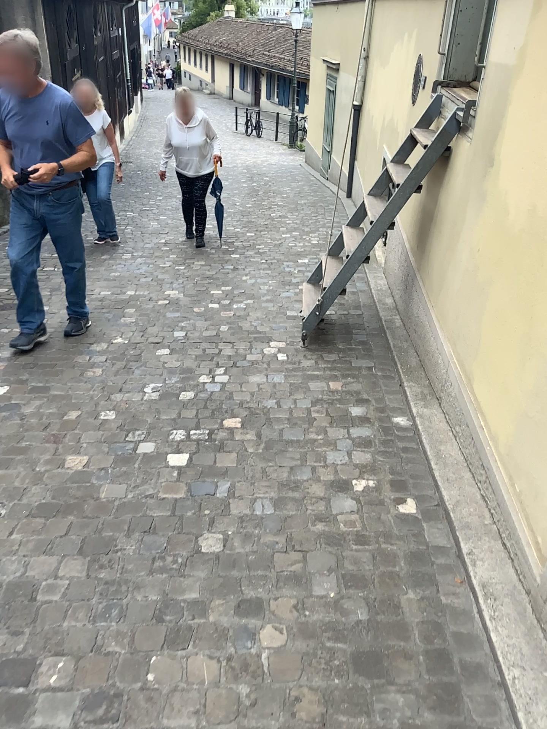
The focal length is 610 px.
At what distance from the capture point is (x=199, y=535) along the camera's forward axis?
2.11 metres

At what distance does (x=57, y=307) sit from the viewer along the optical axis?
425 centimetres

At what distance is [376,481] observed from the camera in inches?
95.6

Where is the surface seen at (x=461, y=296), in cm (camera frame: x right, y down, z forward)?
(85, -27, 274)

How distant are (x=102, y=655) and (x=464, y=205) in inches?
91.3

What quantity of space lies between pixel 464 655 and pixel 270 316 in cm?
290

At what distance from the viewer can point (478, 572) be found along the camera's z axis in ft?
6.22

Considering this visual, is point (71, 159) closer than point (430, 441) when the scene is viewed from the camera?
No

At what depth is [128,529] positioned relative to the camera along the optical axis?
2.12 meters

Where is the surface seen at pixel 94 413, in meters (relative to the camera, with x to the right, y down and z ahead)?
(-0.86, 0.27, 2.93)

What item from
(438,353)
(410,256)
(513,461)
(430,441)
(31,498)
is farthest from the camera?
(410,256)

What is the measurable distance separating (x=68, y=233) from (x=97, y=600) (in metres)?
2.40

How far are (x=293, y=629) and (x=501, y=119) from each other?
1.98 meters

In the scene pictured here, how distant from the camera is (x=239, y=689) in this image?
155cm

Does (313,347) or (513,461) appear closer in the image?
(513,461)

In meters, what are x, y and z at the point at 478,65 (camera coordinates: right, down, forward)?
(0.93, -1.32, 2.75)

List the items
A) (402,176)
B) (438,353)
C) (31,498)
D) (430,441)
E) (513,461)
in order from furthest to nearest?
(402,176)
(438,353)
(430,441)
(31,498)
(513,461)

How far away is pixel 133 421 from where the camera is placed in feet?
9.39

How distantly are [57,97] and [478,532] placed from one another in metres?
2.94

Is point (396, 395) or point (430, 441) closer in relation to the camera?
point (430, 441)

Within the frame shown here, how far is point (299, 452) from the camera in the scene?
262 centimetres

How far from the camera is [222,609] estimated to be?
179cm

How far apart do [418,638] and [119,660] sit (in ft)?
2.70
